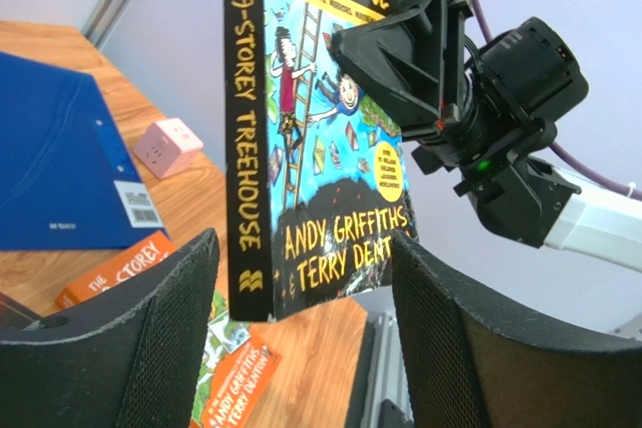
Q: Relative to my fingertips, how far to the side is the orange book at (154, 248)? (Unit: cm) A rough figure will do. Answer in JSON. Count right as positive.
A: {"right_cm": -16}
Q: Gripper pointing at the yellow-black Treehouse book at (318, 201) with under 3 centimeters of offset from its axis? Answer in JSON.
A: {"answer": true}
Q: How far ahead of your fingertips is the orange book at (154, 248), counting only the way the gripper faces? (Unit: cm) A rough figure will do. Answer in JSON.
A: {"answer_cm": 17}
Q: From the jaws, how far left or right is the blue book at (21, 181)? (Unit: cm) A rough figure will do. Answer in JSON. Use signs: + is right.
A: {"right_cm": -29}
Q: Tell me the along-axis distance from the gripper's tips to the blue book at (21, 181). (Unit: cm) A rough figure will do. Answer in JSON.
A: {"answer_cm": 20}
